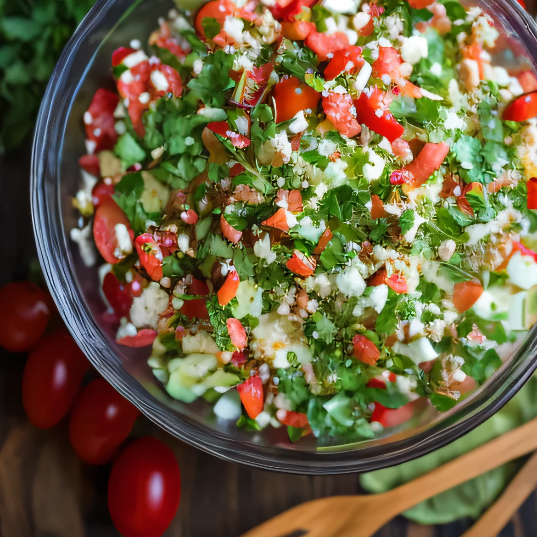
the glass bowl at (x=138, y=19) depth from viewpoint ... 40.1 cm
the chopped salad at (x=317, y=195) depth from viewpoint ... 32.3 cm
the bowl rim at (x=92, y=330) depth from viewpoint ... 38.3 cm
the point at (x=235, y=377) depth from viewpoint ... 35.3 cm
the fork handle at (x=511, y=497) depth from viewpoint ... 40.9 cm
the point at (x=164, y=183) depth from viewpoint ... 36.7 cm
